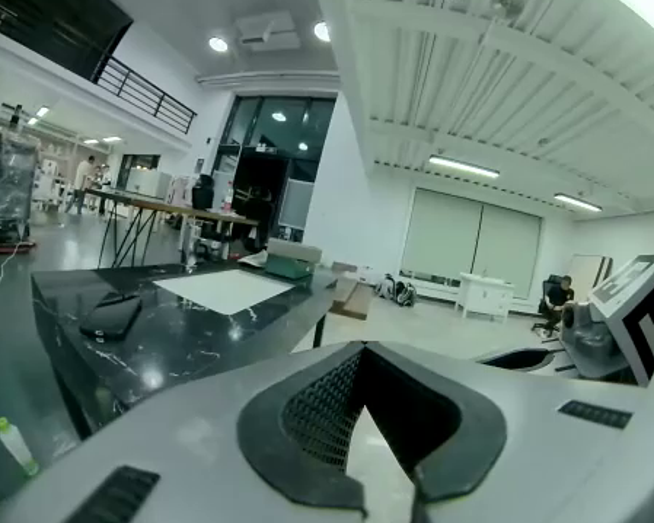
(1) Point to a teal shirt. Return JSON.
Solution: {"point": null}
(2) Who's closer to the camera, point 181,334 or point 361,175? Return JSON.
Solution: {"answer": "point 181,334"}
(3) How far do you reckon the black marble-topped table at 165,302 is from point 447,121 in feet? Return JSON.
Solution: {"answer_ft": 11.6}
